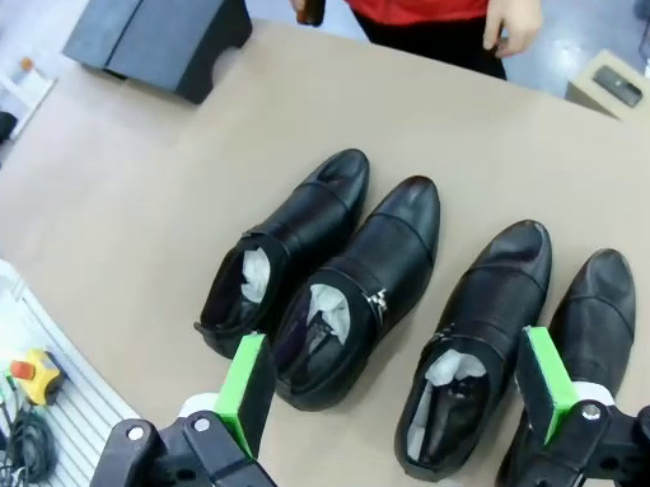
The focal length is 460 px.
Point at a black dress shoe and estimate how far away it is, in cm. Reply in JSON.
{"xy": [365, 289], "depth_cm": 40.8}
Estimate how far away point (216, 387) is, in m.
0.478
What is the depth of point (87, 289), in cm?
56.7
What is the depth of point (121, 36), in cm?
68.8
